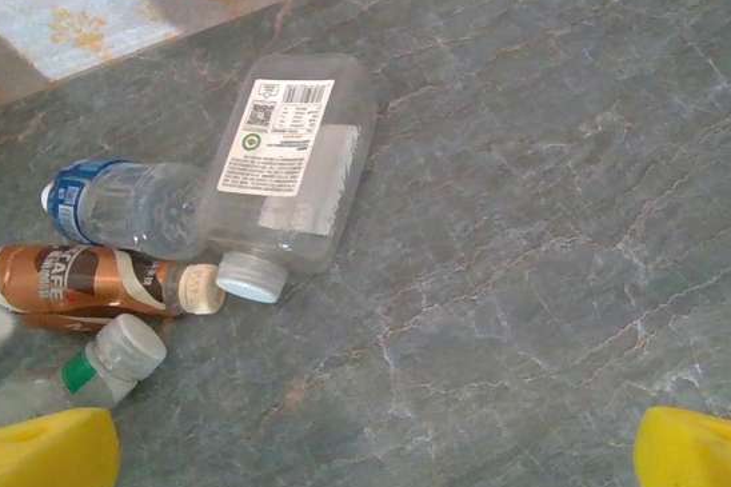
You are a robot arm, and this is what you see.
(1) As pictured, are the gripper fingers to the left or the right of the white label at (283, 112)?
a) right
b) left
Solution: a
(2) To get to the brown bottle, must the white label move right or left in the picture?
a) right
b) left
Solution: b
(3) Would the gripper's fingertips stop short of the white label on a forward move of 200 mm?
a) Yes
b) No
Solution: a
(4) Should the brown bottle go down or up in the frame in order to reach the white label?
a) up
b) down
Solution: a
